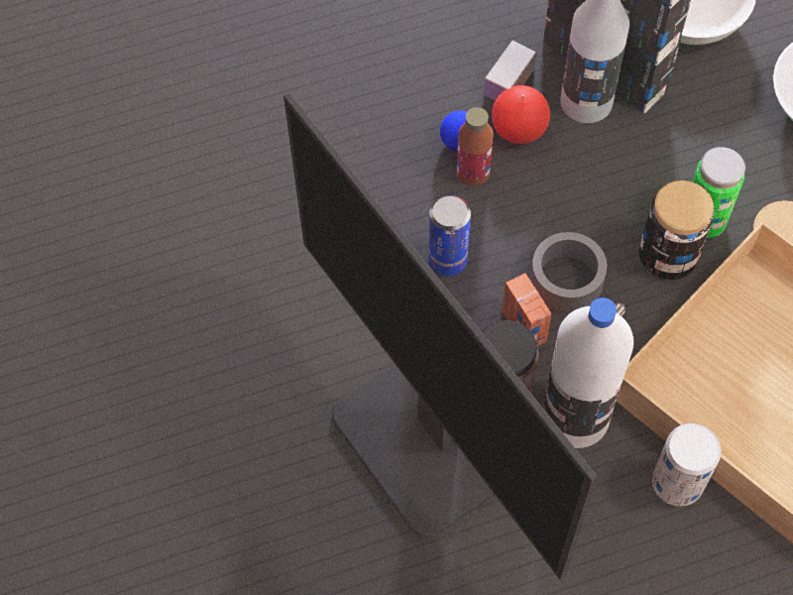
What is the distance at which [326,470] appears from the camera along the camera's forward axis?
1.874 m

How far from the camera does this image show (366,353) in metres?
1.949

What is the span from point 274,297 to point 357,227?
1.346 ft

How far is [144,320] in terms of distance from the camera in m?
1.974

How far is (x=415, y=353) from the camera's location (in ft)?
5.510

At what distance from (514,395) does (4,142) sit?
3.310 ft

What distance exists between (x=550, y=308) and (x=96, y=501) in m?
0.649

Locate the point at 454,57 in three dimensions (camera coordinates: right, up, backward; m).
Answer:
(0.086, 0.357, -2.167)

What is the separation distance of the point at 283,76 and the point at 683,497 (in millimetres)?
847

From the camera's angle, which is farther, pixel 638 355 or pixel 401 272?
pixel 638 355

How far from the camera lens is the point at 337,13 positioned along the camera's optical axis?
7.238 feet

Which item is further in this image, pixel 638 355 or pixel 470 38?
pixel 470 38

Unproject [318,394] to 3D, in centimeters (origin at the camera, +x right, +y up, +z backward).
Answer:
(-10.2, -12.7, -192.3)

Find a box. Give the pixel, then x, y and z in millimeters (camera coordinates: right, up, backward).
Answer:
(526, 307), at (168, -13, -1881)

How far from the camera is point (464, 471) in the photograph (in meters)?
1.861

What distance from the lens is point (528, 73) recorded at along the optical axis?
2.138 m

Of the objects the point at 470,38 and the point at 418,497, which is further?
the point at 470,38

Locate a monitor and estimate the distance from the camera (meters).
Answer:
(437,371), 1.639 meters

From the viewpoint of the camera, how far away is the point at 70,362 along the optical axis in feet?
6.389
